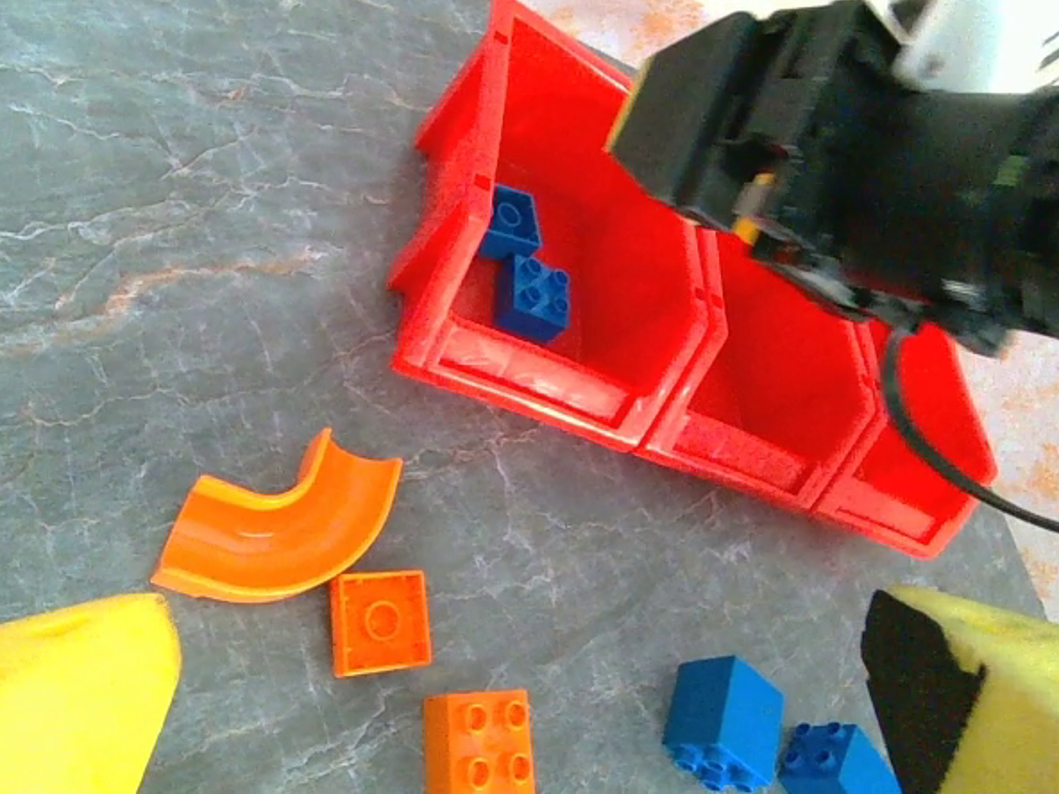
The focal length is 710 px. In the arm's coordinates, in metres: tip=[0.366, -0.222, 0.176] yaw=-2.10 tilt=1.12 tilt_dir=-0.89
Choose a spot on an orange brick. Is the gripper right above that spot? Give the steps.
Orange brick: pixel (480, 744)
Where the gripper would land: (199, 717)
Gap right in the picture ≈ 0.086 m
Gap up in the picture ≈ -0.005 m
Picture right, in the arm's axes = (cos(yaw), sin(yaw)) = (cos(-2.10), sin(-2.10)) = (-0.505, -0.863)
Picture up, in the arm's axes = (-sin(yaw), cos(yaw)) = (0.863, -0.505)
Move = gap right × picture right + gap up × picture up = 0.086 × (-0.505, -0.863) + (-0.005) × (0.863, -0.505) = (-0.048, -0.072) m
Target = tip + move = (0.366, -0.222) + (-0.048, -0.072) = (0.318, -0.294) m
Length of the move = √((-0.048)² + (-0.072)²) = 0.087 m
Lined up (within 0.02 m)? 0.087 ≥ 0.02, so no
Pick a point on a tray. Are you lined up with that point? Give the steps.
Tray: pixel (533, 392)
Where the gripper would land: (199, 717)
Gap right in the picture ≈ 0.098 m
Gap up in the picture ≈ 0.125 m
Picture right, in the arm's axes = (cos(yaw), sin(yaw)) = (cos(-2.10), sin(-2.10)) = (-0.505, -0.863)
Picture up, in the arm's axes = (-sin(yaw), cos(yaw)) = (0.863, -0.505)
Move = gap right × picture right + gap up × picture up = 0.098 × (-0.505, -0.863) + 0.125 × (0.863, -0.505) = (0.058, -0.148) m
Target = tip + move = (0.366, -0.222) + (0.058, -0.148) = (0.424, -0.370) m
Length of the move = √(0.058² + (-0.148)²) = 0.159 m
Lined up (within 0.02 m)? 0.159 ≥ 0.02, so no
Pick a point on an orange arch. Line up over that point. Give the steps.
Orange arch: pixel (279, 523)
Where the gripper would land: (199, 717)
Gap right in the picture ≈ 0.010 m
Gap up in the picture ≈ 0.058 m
Picture right, in the arm's axes = (cos(yaw), sin(yaw)) = (cos(-2.10), sin(-2.10)) = (-0.505, -0.863)
Picture up, in the arm's axes = (-sin(yaw), cos(yaw)) = (0.863, -0.505)
Move = gap right × picture right + gap up × picture up = 0.010 × (-0.505, -0.863) + 0.058 × (0.863, -0.505) = (0.045, -0.038) m
Target = tip + move = (0.366, -0.222) + (0.045, -0.038) = (0.411, -0.260) m
Length of the move = √(0.045² + (-0.038)²) = 0.059 m
Already lined up (within 0.02 m)? 0.059 ≥ 0.02, so no
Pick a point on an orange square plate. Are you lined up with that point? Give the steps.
Orange square plate: pixel (381, 623)
Where the gripper would land: (199, 717)
Gap right in the picture ≈ 0.051 m
Gap up in the picture ≈ 0.032 m
Picture right, in the arm's axes = (cos(yaw), sin(yaw)) = (cos(-2.10), sin(-2.10)) = (-0.505, -0.863)
Picture up, in the arm's axes = (-sin(yaw), cos(yaw)) = (0.863, -0.505)
Move = gap right × picture right + gap up × picture up = 0.051 × (-0.505, -0.863) + 0.032 × (0.863, -0.505) = (0.002, -0.060) m
Target = tip + move = (0.366, -0.222) + (0.002, -0.060) = (0.368, -0.282) m
Length of the move = √(0.002² + (-0.060)²) = 0.060 m
Lined up (within 0.02 m)? 0.060 ≥ 0.02, so no
